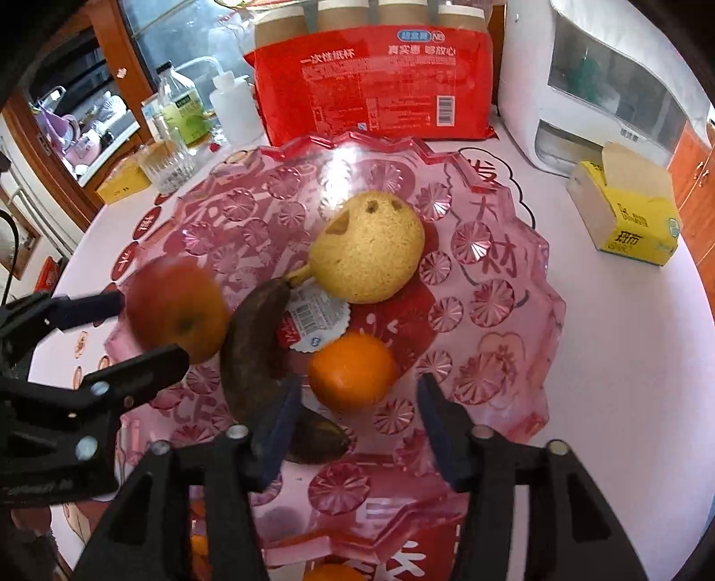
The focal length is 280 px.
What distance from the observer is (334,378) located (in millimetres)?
128

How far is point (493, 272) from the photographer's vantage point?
141 millimetres

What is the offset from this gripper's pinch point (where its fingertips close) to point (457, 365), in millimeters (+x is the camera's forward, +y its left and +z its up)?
(4, -51, 6)

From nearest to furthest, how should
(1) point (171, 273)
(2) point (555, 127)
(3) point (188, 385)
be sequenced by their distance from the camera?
(1) point (171, 273), (3) point (188, 385), (2) point (555, 127)

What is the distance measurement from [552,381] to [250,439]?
18.5cm

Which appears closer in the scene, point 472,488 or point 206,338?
point 472,488

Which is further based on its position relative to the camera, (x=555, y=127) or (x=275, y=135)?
(x=275, y=135)

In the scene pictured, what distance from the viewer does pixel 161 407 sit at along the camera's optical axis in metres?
0.121

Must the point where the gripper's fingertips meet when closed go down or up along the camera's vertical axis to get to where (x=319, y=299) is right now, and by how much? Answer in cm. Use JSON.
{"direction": "up", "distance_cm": 4.3}

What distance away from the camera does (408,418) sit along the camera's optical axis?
0.128 meters

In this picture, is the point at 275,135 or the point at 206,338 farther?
the point at 275,135

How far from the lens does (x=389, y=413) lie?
138 millimetres

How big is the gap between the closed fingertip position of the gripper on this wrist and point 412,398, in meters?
0.032

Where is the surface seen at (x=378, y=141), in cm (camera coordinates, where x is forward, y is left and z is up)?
(18.1, -1.5, 12.7)

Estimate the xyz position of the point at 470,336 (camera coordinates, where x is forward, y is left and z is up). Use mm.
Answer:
(138, -60, -16)

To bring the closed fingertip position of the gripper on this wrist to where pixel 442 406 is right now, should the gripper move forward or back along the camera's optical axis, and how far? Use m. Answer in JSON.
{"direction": "back", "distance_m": 0.041}

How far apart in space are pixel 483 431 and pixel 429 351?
83 millimetres

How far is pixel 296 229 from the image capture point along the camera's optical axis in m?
0.218

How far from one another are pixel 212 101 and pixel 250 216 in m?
0.271

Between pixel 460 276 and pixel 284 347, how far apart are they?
0.124 meters

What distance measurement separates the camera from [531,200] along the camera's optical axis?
0.226 meters

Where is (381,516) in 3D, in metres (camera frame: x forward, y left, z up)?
(0.080, -0.009, -0.078)

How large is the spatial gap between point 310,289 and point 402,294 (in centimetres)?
6.7

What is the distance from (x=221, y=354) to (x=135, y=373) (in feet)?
0.236

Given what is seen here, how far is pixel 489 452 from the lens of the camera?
0.063 m

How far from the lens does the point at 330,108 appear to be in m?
0.240

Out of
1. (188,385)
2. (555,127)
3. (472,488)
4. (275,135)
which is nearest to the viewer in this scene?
(472,488)
